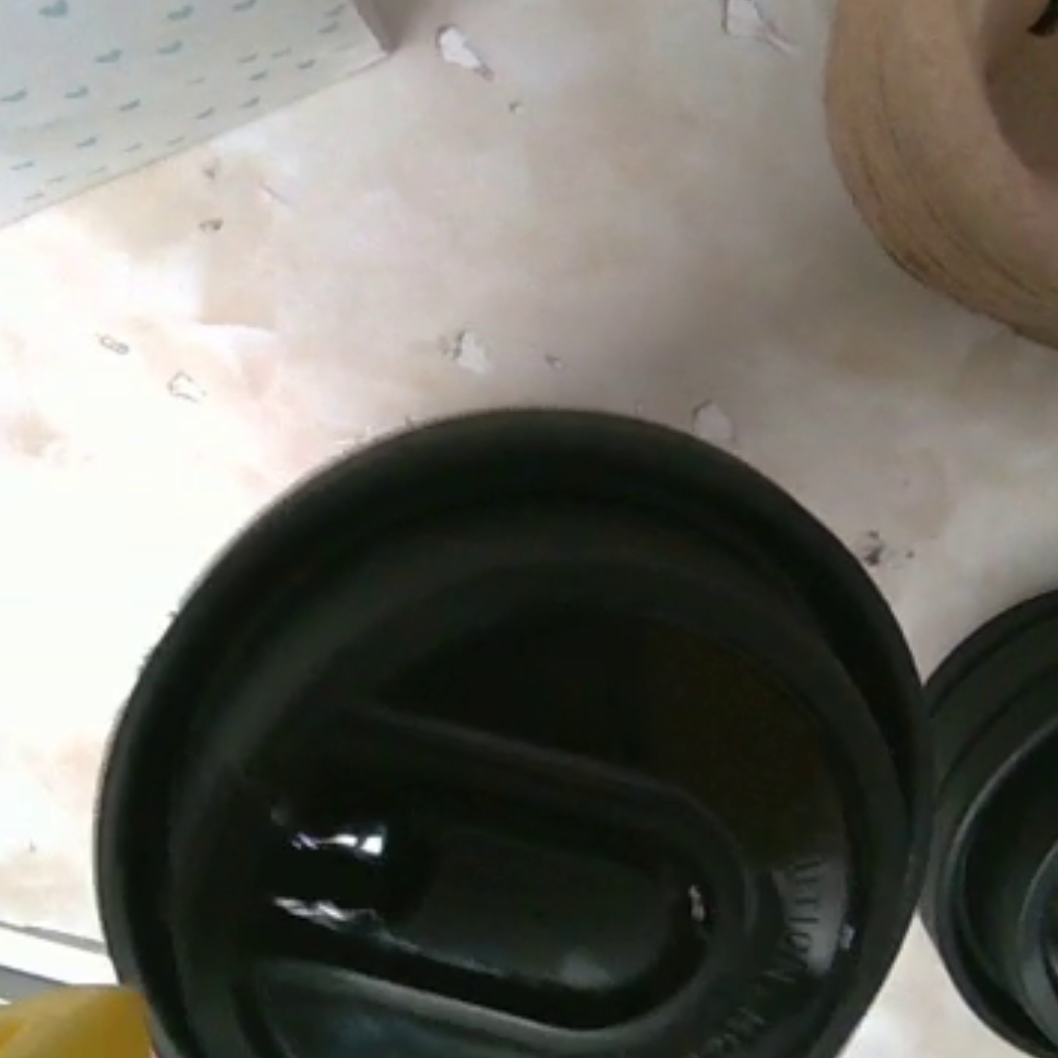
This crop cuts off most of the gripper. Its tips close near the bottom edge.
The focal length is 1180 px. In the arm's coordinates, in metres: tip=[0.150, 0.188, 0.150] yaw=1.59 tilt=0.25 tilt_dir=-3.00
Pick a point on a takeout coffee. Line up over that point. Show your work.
Takeout coffee: at (517, 812)
Going straight down, the gripper lands at: (618, 905)
Error right in the image ≈ -0.010 m
Error up in the image ≈ 0.010 m
Image right, in the arm's axes = (cos(yaw), sin(yaw)) = (cos(1.59), sin(1.59)) = (-0.019, 1.000)
Image up, in the arm's axes = (-sin(yaw), cos(yaw)) = (-1.000, -0.019)
Move = error right × image right + error up × image up = -0.010 × (-0.019, 1.000) + 0.010 × (-1.000, -0.019) = (-0.010, -0.010) m
Goal = tip + move = (0.150, 0.188) + (-0.010, -0.010) = (0.140, 0.178) m
Distance to move = √((-0.010)² + (-0.010)²) = 0.014 m
Already lined up (within 0.02 m)? 0.014 < 0.02, so yes
